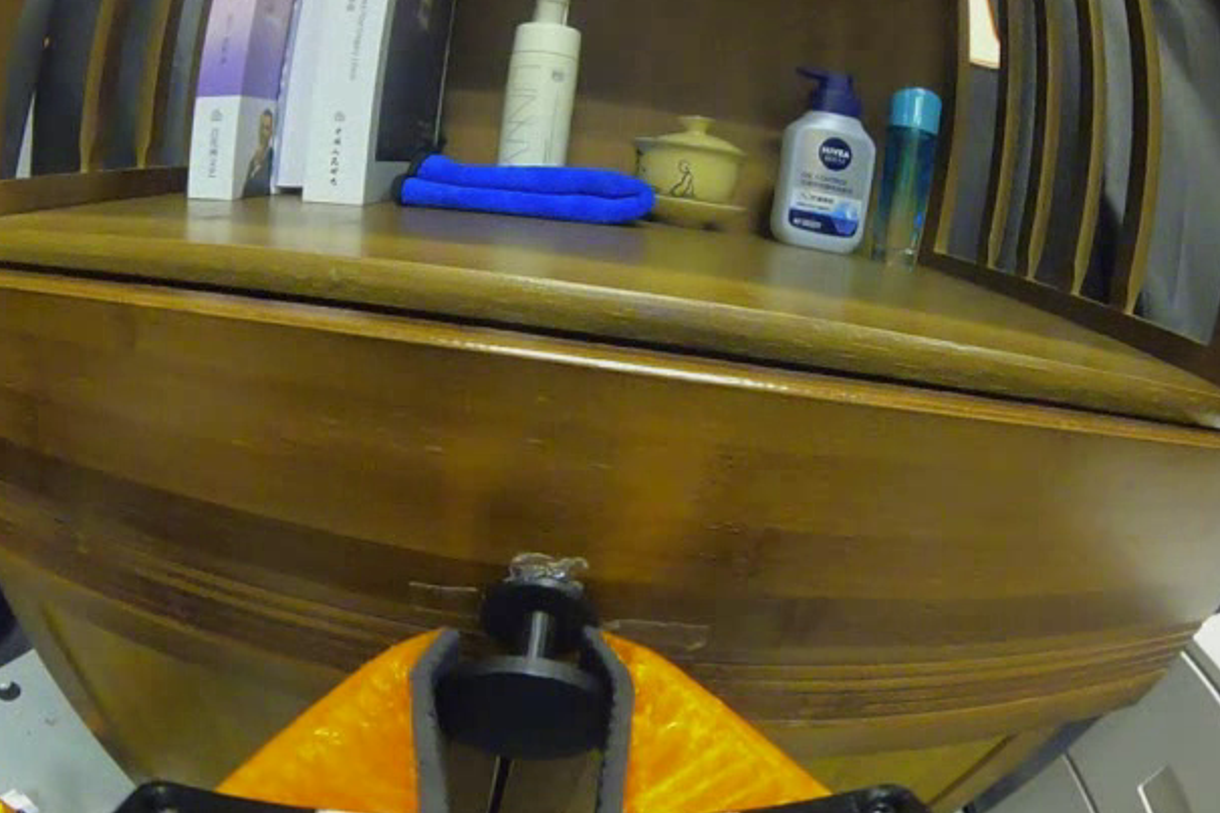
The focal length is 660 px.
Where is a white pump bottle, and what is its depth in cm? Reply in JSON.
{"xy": [543, 73], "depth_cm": 38.3}
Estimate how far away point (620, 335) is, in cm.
13.7
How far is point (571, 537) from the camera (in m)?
0.143
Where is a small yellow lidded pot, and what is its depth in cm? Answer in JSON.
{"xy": [692, 166], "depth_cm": 38.8}
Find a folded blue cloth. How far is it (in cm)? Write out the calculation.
Pixel: (523, 190)
Edge pixels: (403, 179), (654, 202)
Apparent size = √((654 − 403)² + (202 − 179)²) = 252 px
Physical size ≈ 13.8 cm
Depth = focal length × physical size ÷ apparent size = 660 × 13.8 ÷ 252 = 36.1 cm
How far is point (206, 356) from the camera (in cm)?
13.8
